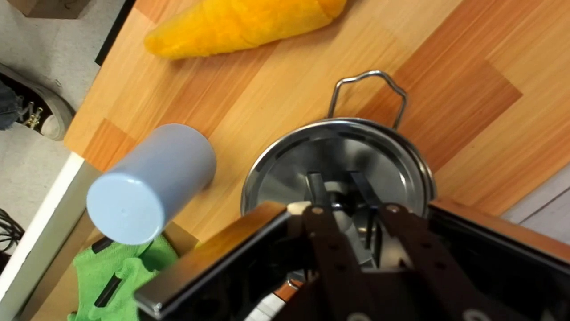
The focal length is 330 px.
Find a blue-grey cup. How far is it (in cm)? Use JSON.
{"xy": [139, 194], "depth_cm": 15.0}
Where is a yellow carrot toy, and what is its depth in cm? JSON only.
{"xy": [224, 26], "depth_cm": 15.3}
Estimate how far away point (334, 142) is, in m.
0.169
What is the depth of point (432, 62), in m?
0.175
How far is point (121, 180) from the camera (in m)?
0.148
